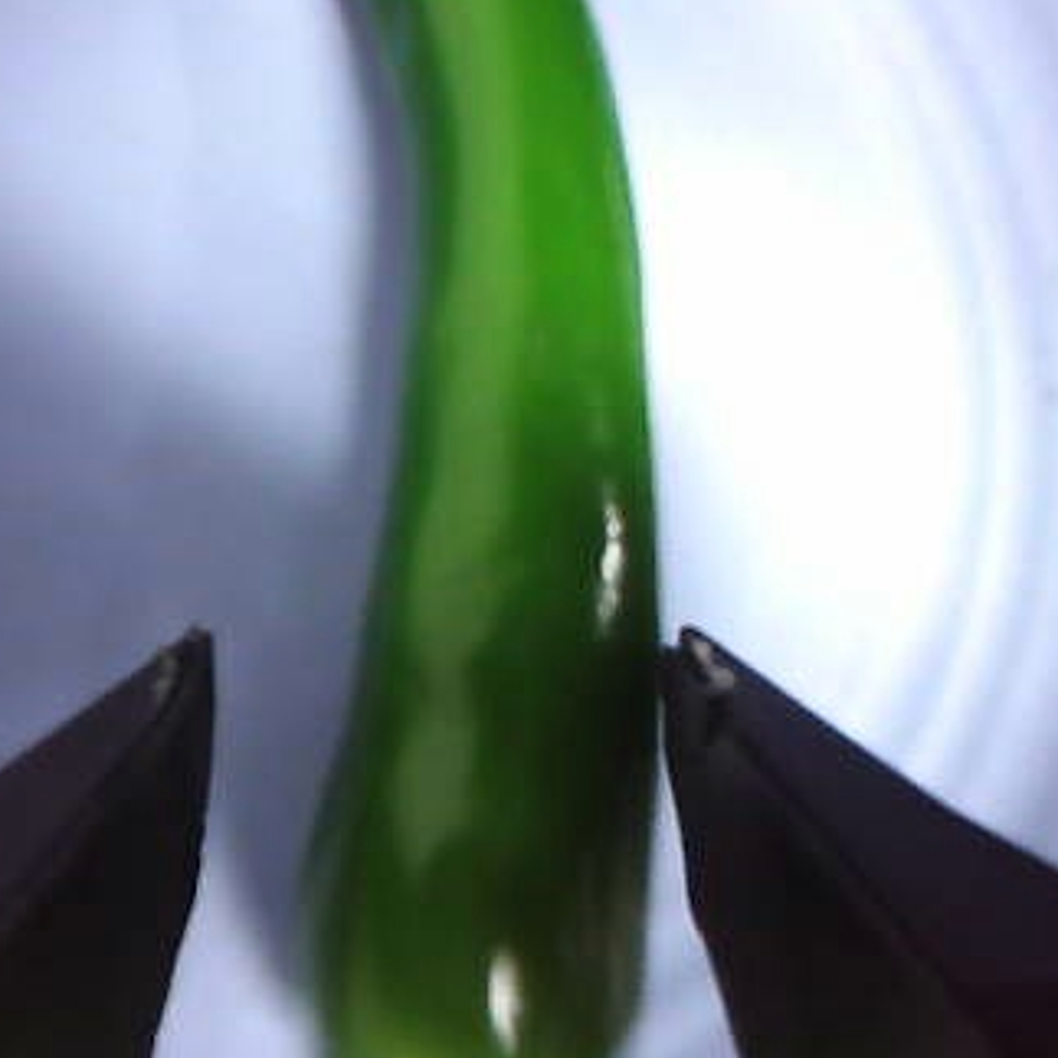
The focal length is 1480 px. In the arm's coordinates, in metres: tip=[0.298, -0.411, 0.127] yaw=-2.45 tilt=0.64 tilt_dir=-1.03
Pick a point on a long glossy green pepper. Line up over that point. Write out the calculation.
Long glossy green pepper: at (506, 509)
Where the gripper would land: (418, 701)
Offset right in the picture ≈ 0.010 m
Offset up in the picture ≈ 0.020 m
Picture right, in the arm's axes = (cos(yaw), sin(yaw)) = (cos(-2.45), sin(-2.45)) = (-0.770, -0.638)
Picture up, in the arm's axes = (-sin(yaw), cos(yaw)) = (0.638, -0.770)
Move = offset right × picture right + offset up × picture up = 0.010 × (-0.770, -0.638) + 0.020 × (0.638, -0.770) = (0.005, -0.022) m
Target = tip + move = (0.298, -0.411) + (0.005, -0.022) = (0.303, -0.433) m
Length of the move = √(0.005² + (-0.022)²) = 0.023 m
Lined up to begin with (within 0.02 m)? 0.023 ≥ 0.02, so no
